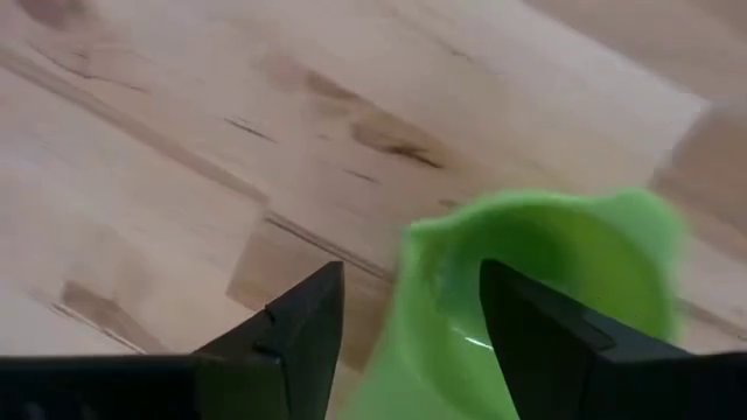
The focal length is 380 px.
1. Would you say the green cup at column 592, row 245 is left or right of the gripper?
right
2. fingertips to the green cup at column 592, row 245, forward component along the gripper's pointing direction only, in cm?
0.9
